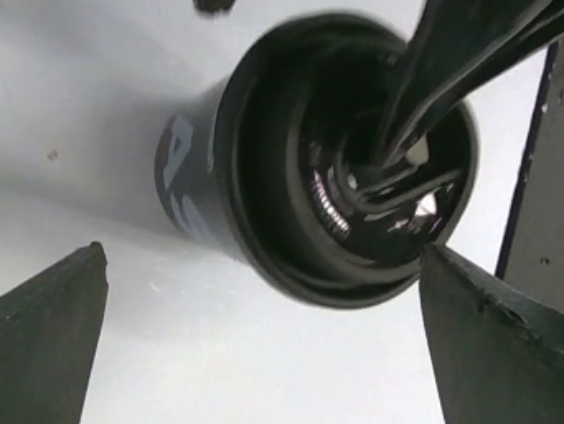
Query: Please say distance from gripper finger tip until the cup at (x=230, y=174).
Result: Approximately 1.2 inches
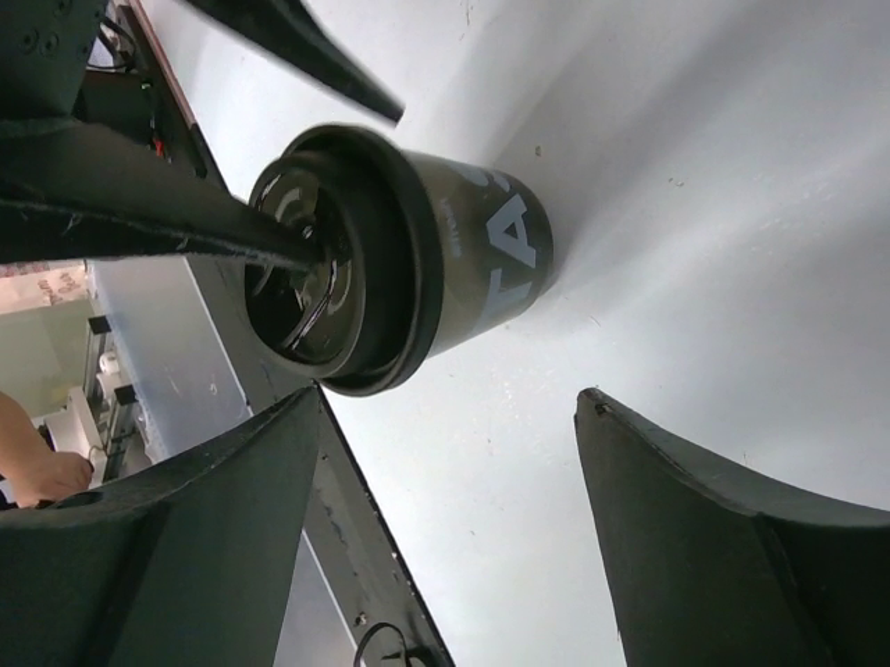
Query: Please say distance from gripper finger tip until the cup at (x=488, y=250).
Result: Approximately 2.3 inches
